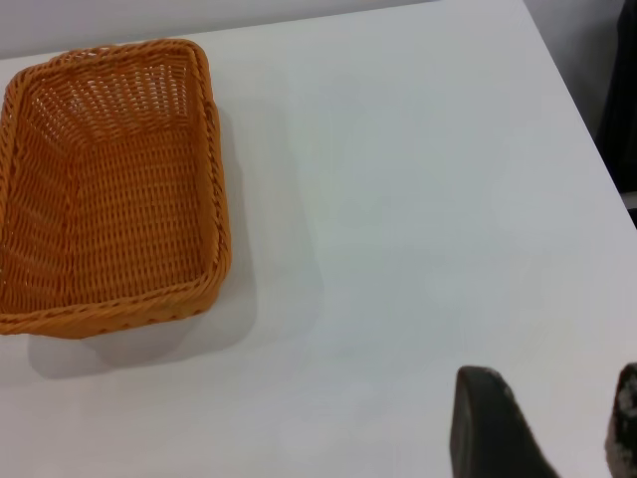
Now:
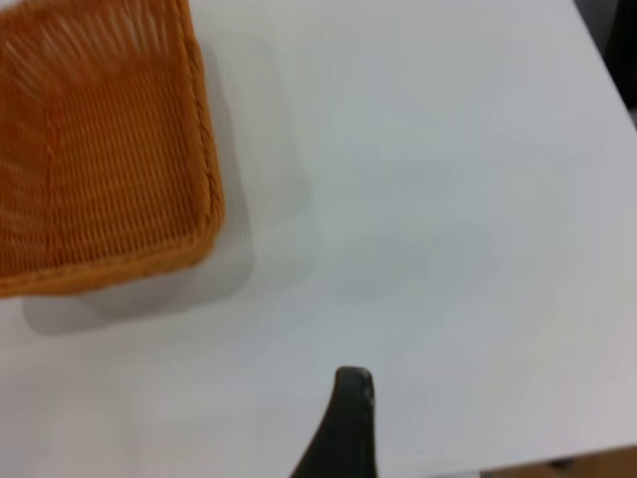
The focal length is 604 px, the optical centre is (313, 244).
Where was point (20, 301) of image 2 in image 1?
[26, 341]
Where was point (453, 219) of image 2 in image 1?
[452, 281]
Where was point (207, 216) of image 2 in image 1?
[214, 263]
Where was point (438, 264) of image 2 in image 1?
[437, 323]
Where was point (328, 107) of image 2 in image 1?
[336, 170]
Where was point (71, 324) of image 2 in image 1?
[74, 367]
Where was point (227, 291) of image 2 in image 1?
[229, 341]
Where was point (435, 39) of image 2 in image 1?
[438, 113]
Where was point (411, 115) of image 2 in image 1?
[414, 181]
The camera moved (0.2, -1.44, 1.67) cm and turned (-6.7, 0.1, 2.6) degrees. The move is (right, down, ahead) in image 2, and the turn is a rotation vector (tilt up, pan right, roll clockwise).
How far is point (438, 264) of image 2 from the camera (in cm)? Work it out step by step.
Same point in image 1: (437, 323)
Lens distortion: small
Without the rotation = (437, 323) rotated by (6.7, -0.1, -2.6) degrees = (437, 246)
Shift in y = 246 - 264 = -18 px
Pixels from centre = 246 - 244 = 2 px
Depth = (focal length × move down - pixels from centre × move ahead) / shift = (604 × (-1.44) - 2 × 1.67) / (-18) = (-869.76 - 3.34) / (-18) = -873.1 / (-18) = 48.5 cm
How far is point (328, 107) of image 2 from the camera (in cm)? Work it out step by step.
Same point in image 1: (336, 170)
Lens distortion: small
Without the rotation = (336, 170) rotated by (6.7, -0.1, -2.6) degrees = (330, 96)
Shift in y = 96 - 107 = -11 px
Pixels from centre = 96 - 244 = -148 px
Depth = (focal length × move down - pixels from centre × move ahead) / shift = (604 × (-1.44) - (-148) × 1.67) / (-11) = (-869.76 - (-247.16)) / (-11) = -622.6 / (-11) = 56.6 cm
